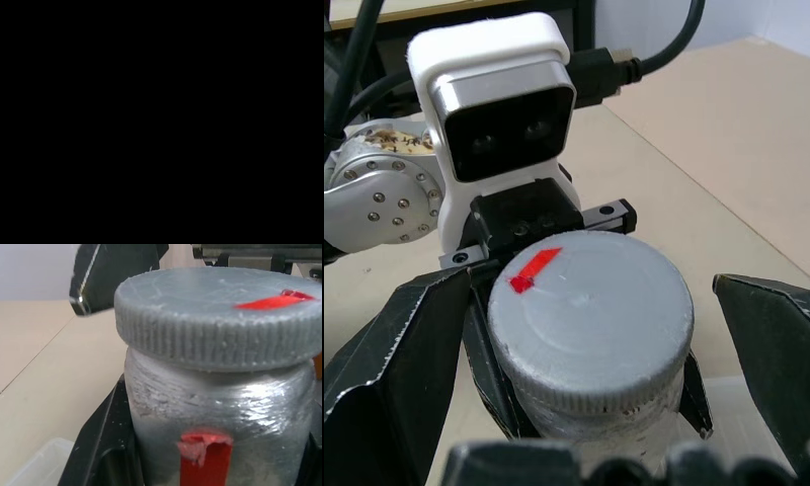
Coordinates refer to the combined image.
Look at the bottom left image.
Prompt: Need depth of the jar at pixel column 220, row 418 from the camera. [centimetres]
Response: approx. 5.4 cm

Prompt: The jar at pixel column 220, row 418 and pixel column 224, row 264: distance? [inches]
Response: approx. 3.0 in

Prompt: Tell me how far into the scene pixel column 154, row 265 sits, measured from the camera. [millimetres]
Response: approx. 108 mm

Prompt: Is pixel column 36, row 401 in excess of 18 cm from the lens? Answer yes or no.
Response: yes

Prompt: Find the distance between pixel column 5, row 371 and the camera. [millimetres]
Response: approx. 410 mm

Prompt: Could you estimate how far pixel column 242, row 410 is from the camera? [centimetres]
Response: approx. 5.3 cm

